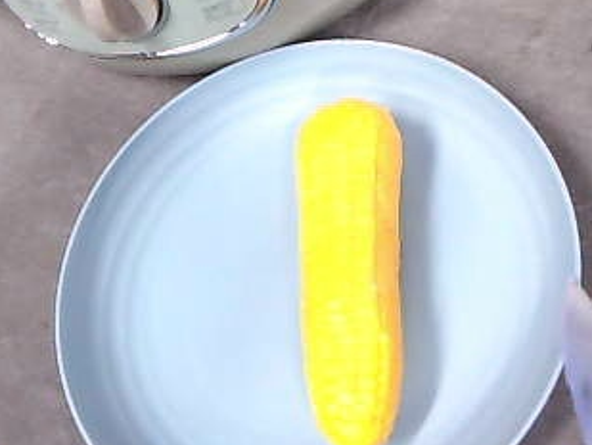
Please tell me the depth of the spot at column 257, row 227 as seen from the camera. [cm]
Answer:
36.1 cm
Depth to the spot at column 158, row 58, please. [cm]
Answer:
36.6 cm
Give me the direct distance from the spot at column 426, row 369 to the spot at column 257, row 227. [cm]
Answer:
9.2 cm
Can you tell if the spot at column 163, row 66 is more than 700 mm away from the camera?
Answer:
nope
